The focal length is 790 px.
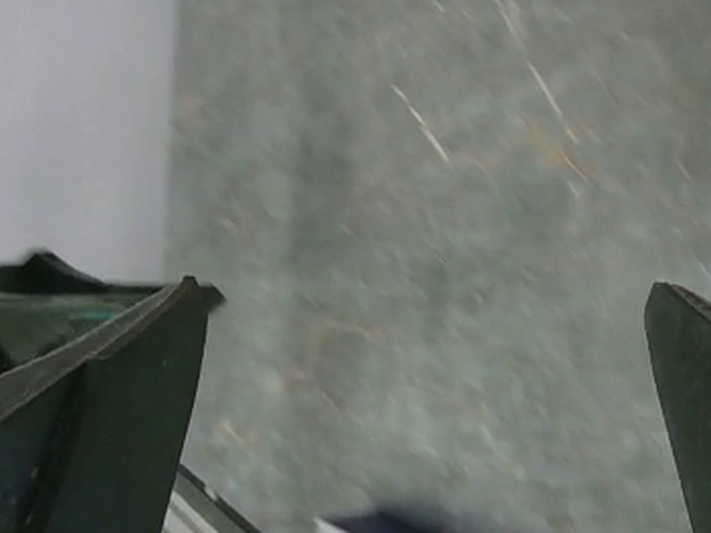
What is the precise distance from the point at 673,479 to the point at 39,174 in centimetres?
63.0

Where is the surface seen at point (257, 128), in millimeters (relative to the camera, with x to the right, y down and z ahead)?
(-74, -107, 612)

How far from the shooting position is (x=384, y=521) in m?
0.480

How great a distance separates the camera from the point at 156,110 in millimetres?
791

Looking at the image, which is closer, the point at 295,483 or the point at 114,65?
the point at 295,483

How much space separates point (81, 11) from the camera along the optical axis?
745mm

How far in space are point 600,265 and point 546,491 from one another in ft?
0.379

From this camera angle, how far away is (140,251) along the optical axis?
822 millimetres

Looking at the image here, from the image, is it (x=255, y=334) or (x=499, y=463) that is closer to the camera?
(x=499, y=463)

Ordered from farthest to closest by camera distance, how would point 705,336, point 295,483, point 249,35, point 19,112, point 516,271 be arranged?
point 19,112
point 249,35
point 295,483
point 516,271
point 705,336

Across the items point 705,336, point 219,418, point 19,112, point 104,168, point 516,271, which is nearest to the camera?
point 705,336

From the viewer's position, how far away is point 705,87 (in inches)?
11.86

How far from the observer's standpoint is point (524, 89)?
382 millimetres

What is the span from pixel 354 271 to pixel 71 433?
414 mm

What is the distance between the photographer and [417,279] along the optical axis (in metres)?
0.459

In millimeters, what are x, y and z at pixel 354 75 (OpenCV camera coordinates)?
(0, -123, 504)

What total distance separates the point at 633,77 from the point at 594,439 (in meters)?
0.164

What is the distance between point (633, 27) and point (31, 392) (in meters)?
0.304

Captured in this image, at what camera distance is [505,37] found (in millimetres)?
391

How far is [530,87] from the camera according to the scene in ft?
1.245

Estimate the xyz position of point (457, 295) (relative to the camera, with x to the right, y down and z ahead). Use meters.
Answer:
(0.056, 0.015, 0.431)

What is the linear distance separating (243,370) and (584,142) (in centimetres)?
37.2

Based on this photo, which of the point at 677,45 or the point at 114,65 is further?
the point at 114,65
